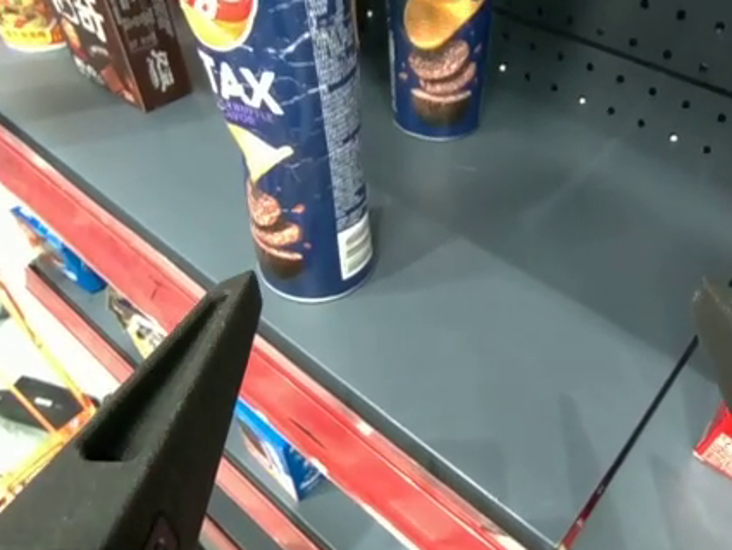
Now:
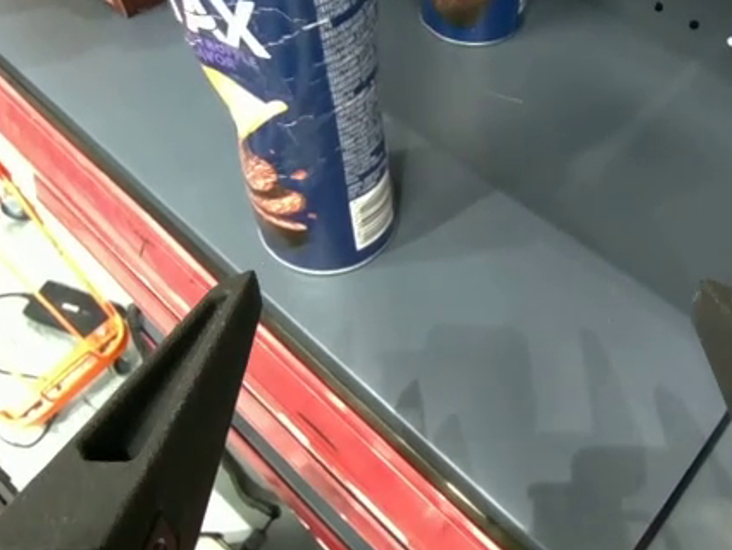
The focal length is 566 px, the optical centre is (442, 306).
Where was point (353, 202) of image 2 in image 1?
[341, 234]
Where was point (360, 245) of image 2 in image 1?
[345, 275]
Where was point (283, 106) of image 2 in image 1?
[290, 150]
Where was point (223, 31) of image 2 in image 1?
[248, 96]
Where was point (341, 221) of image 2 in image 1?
[331, 251]
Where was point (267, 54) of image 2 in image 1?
[281, 111]
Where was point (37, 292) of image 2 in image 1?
[11, 386]
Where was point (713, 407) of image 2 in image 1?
[642, 395]
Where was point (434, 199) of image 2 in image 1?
[406, 243]
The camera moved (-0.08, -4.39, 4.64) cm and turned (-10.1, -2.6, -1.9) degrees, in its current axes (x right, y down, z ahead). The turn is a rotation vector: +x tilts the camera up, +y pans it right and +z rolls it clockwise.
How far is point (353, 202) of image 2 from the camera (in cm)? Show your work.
Match in image 1: (341, 234)
Lens distortion: small
Without the rotation = (341, 234) rotated by (10.1, 2.6, 1.9) degrees = (368, 127)
Parallax in y = 127 - 202 = -75 px
Pixels from centre = 127 - 306 = -179 px
Depth = (focal length * move down - pixels from centre * move ahead) / parallax = (566 * (-4.39) - (-179) * 4.64) / (-75) = (-2484.74 - (-830.56)) / (-75) = -1654.18 / (-75) = 22.1 cm
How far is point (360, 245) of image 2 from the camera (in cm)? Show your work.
Match in image 1: (345, 275)
Lens distortion: small
Without the rotation = (345, 275) rotated by (10.1, 2.6, 1.9) degrees = (372, 171)
Parallax in y = 171 - 245 = -74 px
Pixels from centre = 171 - 306 = -135 px
Depth = (focal length * move down - pixels from centre * move ahead) / parallax = (566 * (-4.39) - (-135) * 4.64) / (-74) = (-2484.74 - (-626.4)) / (-74) = -1858.34 / (-74) = 25.1 cm
